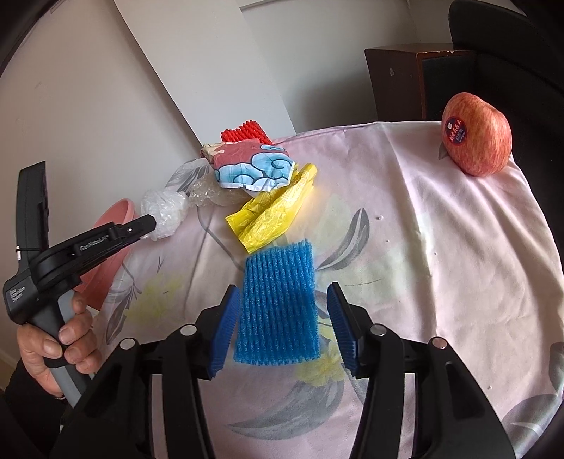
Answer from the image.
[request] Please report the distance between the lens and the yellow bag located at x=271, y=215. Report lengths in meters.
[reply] 0.179
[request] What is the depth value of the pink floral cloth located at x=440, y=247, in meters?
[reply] 0.129
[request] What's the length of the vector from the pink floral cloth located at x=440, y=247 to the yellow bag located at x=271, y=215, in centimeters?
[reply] 13.7
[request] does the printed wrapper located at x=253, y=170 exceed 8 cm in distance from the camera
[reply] yes
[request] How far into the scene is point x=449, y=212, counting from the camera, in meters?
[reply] 0.139
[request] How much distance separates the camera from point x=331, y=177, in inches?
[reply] 8.5
